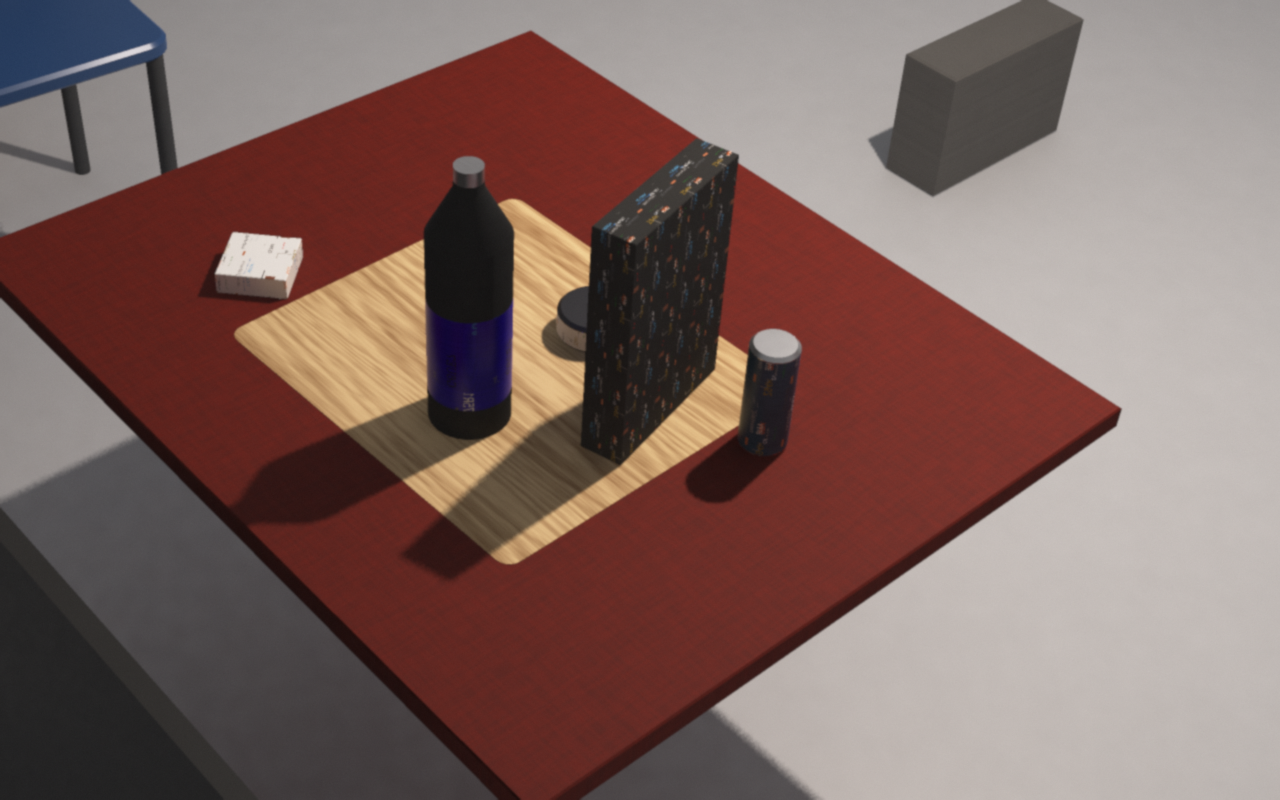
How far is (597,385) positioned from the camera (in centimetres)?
182.5

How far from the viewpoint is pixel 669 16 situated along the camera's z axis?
3886 millimetres

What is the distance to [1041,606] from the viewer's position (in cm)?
265.3

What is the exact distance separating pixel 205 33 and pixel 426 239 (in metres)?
2.165

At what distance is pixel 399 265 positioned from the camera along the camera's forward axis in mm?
2106

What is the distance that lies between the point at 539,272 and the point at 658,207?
1.313ft

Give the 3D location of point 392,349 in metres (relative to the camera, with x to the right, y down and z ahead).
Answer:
(-0.270, -0.055, 1.992)

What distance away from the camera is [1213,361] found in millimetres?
3107

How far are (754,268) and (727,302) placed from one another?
0.248 ft

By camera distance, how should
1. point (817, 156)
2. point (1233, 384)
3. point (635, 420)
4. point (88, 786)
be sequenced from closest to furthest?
point (88, 786) < point (635, 420) < point (1233, 384) < point (817, 156)

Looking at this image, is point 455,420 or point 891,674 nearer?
point 455,420

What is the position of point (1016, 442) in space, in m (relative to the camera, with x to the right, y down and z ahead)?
(0.400, 0.045, 1.937)

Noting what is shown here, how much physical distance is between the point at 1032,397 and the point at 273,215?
90.8cm

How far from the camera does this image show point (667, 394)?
1.905m

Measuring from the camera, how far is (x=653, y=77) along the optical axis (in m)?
3.695

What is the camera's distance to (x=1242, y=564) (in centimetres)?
274.2

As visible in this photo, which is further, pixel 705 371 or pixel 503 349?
pixel 705 371
